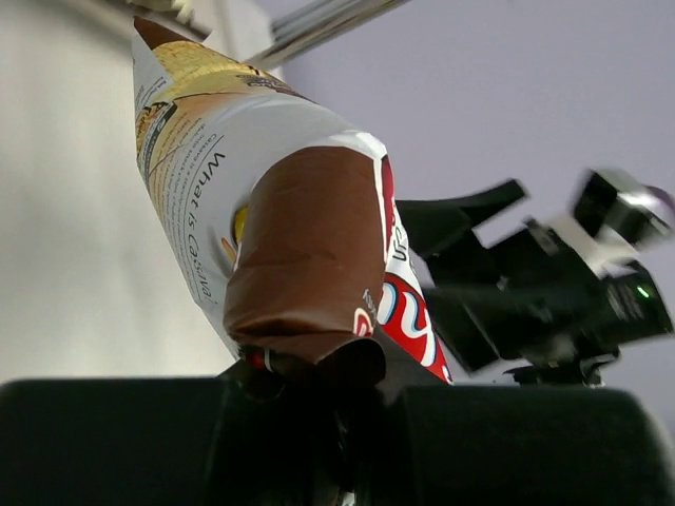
Along the camera's viewing axis, point (556, 299) is 26.2 cm out.
As far as I can tell, point (120, 170) is 40.7 cm from the camera.
The distance between the lens and point (306, 353) is 8.4 cm.
